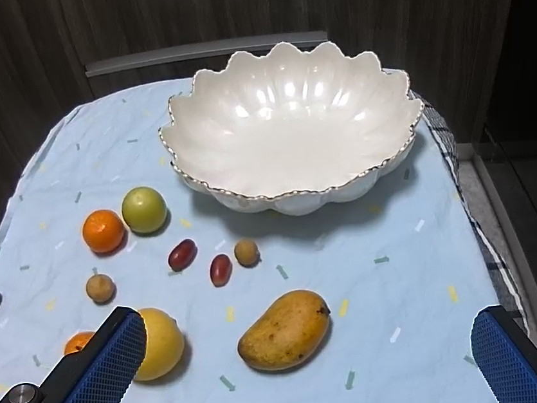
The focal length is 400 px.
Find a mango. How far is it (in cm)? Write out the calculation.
Position in the image: (293, 327)
Opposite edges: (264, 312), (311, 356)
Span in pixels = sqrt((311 - 264)^2 + (356 - 312)^2) = 64 px
Real span ≈ 4.8 cm
Depth = focal length * real span / span in pixels = 400 * 4.8 / 64 = 30.0 cm
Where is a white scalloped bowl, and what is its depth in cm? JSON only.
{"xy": [289, 132], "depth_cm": 47.8}
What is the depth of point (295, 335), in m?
0.275
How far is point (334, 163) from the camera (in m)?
0.436
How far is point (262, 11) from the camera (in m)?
0.757
